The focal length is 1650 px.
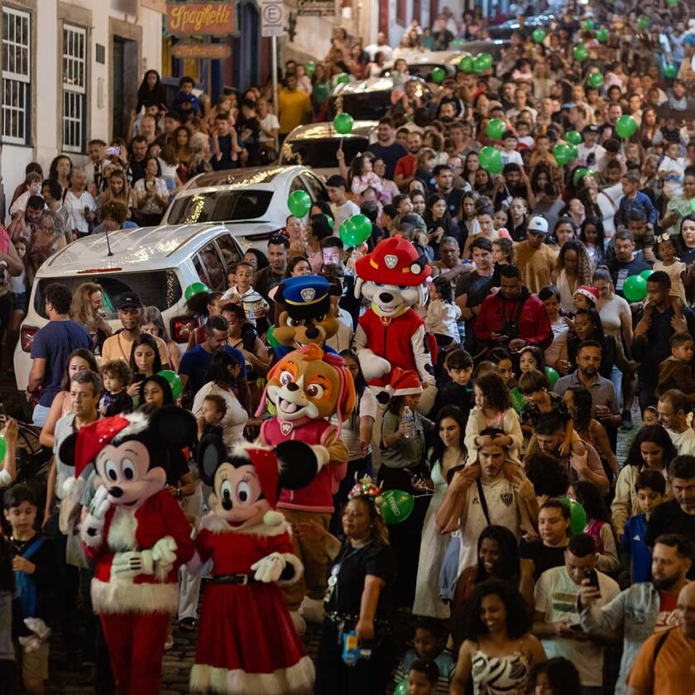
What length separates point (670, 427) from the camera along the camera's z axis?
34.0 feet

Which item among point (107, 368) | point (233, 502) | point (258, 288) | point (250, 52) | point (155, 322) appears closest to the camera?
point (233, 502)

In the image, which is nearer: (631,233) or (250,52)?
(631,233)

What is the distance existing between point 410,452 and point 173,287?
13.5ft

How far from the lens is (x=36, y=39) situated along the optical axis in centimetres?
2189

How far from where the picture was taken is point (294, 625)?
8766 mm

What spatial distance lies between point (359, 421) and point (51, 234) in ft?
22.7

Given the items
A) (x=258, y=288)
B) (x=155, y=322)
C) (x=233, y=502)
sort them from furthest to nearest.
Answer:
(x=258, y=288), (x=155, y=322), (x=233, y=502)

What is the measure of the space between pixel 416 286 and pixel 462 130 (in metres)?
10.5

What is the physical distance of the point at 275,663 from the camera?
8094mm

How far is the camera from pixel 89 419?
31.5 feet

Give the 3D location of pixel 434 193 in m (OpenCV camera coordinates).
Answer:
(0.98, -1.74, 18.62)

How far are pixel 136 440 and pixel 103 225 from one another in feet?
31.4

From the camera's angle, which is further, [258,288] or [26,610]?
[258,288]

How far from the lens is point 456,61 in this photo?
30375 mm

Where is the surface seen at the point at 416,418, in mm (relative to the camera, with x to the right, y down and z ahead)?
(448, 459, 10711)

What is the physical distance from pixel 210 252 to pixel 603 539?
21.1 feet

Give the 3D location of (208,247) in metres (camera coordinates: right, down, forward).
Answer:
(-1.25, -0.89, 14.80)

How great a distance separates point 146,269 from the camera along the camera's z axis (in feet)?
45.6

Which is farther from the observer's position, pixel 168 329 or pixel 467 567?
pixel 168 329

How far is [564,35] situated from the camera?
35.0 metres

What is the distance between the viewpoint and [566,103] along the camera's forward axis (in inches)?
1097

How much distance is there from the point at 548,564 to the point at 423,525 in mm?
1638
